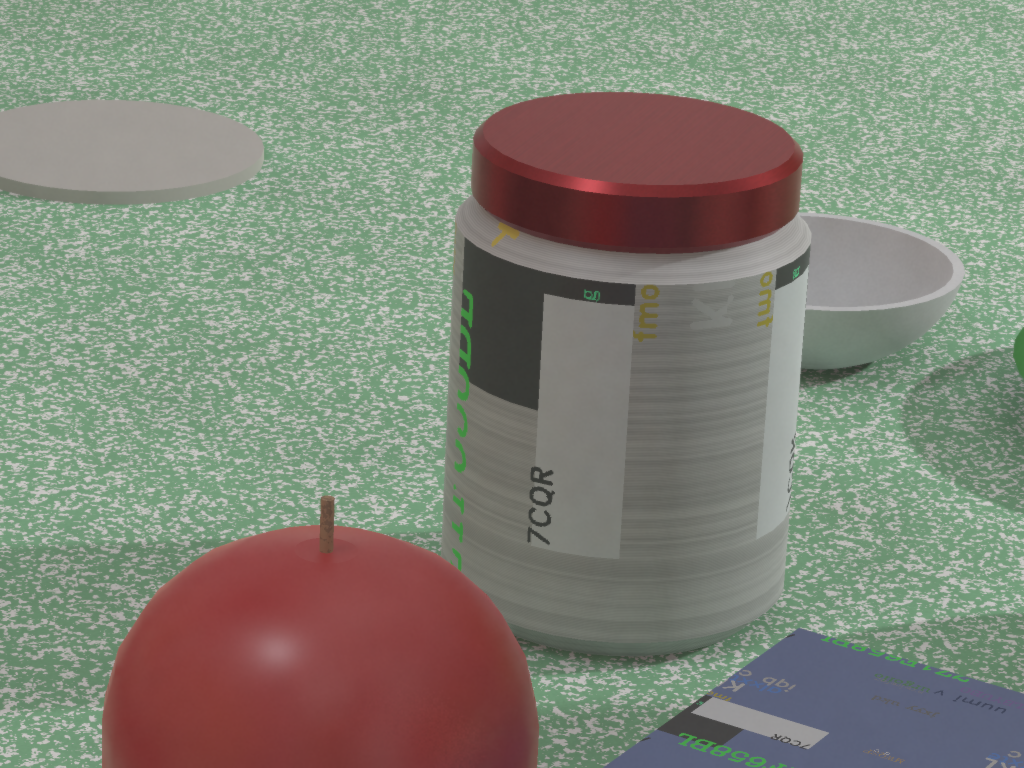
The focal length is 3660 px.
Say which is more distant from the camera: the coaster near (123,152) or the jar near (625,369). It would be the coaster.
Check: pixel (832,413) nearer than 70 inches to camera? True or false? True
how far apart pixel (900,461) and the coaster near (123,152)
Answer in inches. Approximately 11.8 inches.
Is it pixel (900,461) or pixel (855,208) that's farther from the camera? It's pixel (855,208).
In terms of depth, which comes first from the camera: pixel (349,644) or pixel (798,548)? Looks like pixel (349,644).
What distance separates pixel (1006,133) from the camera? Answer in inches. Looks like 46.2 inches.
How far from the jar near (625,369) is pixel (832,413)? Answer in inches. Best guess: 7.1 inches.
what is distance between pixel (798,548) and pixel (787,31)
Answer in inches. Straight line: 17.9 inches.
